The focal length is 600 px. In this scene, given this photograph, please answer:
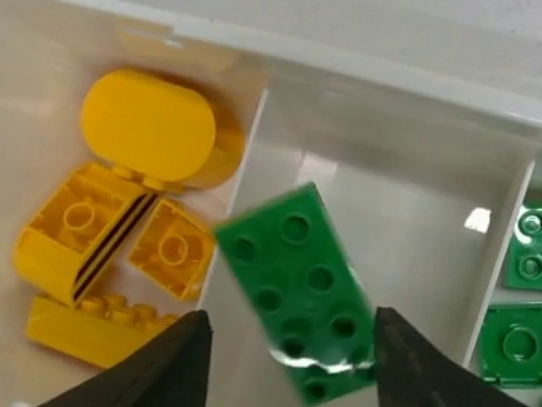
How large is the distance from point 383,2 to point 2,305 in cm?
20.6

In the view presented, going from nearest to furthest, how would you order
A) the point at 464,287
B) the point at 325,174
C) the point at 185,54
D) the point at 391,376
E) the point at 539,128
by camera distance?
the point at 391,376, the point at 539,128, the point at 185,54, the point at 464,287, the point at 325,174

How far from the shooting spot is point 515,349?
21.3cm

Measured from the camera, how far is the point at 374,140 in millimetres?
224

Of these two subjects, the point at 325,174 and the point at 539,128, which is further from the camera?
the point at 325,174

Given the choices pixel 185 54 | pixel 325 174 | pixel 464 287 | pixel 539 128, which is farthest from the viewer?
pixel 325 174

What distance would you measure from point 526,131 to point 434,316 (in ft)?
0.34

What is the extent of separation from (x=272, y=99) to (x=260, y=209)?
0.05m

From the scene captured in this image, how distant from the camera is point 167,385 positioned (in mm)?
105

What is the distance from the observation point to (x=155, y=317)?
257mm

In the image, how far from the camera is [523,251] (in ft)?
0.68

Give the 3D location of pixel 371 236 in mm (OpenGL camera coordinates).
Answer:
(42, -14, -244)

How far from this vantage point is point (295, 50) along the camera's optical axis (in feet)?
0.55

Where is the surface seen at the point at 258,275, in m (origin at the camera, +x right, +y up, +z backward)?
(-0.003, -0.020, -0.165)

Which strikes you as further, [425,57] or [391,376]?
[425,57]

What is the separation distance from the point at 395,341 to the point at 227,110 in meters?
0.15

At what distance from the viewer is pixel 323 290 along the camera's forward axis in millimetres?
162

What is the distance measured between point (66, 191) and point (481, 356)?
0.18m

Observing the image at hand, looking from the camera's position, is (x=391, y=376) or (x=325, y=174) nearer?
(x=391, y=376)

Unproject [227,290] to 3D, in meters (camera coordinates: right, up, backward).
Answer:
(-0.016, -0.032, -0.216)

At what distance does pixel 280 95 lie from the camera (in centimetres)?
20.5

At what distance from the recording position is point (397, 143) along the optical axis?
0.22 meters

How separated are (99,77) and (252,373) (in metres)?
0.14
